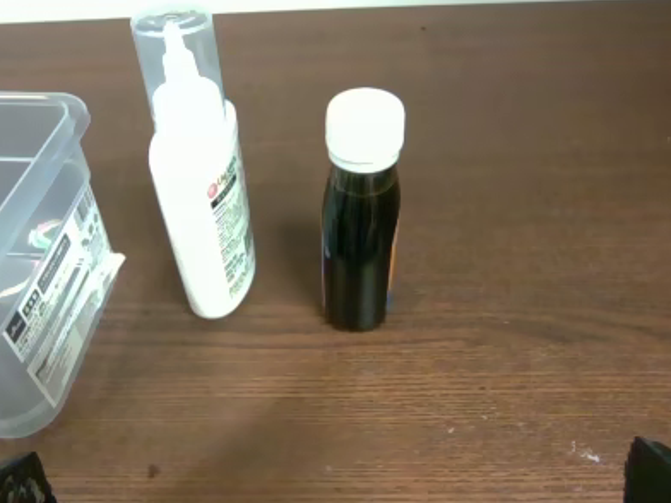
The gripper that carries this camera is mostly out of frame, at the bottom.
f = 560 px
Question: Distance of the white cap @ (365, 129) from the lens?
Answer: 0.21 m.

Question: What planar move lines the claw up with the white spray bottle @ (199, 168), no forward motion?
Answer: 0.05 m left, then 0.02 m up.

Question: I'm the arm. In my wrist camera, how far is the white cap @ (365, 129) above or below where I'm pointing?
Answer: 0.04 m up.

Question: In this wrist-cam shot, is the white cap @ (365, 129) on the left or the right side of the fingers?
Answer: Right.

